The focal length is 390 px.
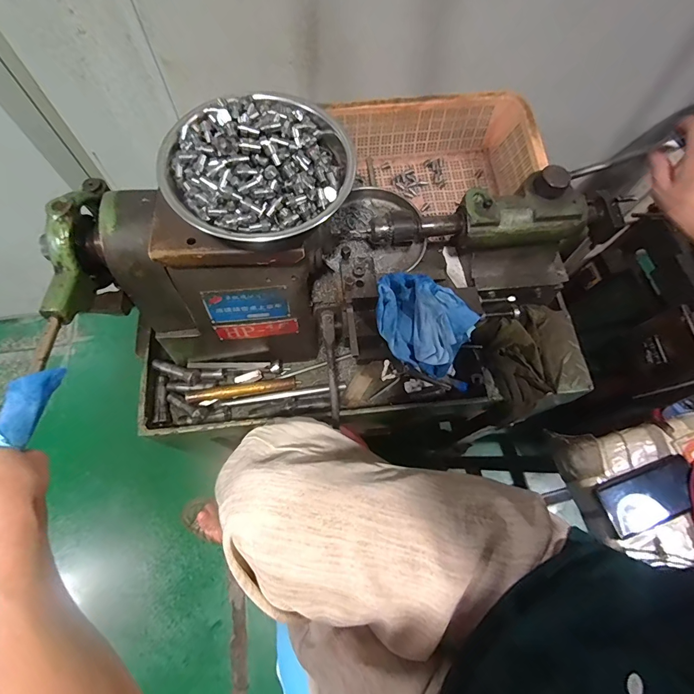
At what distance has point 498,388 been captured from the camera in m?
0.60

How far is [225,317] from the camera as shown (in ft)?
1.61

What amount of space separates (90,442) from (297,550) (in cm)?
118.3

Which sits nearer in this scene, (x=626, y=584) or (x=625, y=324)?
(x=626, y=584)

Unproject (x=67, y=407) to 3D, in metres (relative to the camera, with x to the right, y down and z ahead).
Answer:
(-0.882, 0.189, 1.229)

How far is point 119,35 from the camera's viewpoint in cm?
61.9

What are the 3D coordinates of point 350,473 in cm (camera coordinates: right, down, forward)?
(0.4, 12.1, 37.2)

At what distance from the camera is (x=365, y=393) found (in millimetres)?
626

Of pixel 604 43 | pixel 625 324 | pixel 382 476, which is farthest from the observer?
pixel 625 324

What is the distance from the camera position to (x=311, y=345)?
61.7 centimetres

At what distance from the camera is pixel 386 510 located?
350 millimetres

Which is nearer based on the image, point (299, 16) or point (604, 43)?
point (299, 16)

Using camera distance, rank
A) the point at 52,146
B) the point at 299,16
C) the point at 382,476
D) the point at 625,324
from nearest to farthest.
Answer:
the point at 382,476
the point at 299,16
the point at 52,146
the point at 625,324

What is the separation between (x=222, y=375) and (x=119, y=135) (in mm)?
559

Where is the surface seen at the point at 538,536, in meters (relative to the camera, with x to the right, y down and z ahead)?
(0.179, 0.178, 0.365)

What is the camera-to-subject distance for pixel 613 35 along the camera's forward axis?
0.86 m

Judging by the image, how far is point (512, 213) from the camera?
45.6 centimetres

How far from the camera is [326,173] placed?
35.2cm

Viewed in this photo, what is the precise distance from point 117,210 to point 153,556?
42.32 inches

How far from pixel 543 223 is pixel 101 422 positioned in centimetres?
138.0

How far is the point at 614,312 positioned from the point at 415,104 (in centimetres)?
82.8

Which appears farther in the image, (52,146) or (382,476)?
(52,146)

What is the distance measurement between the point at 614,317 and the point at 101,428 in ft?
5.26
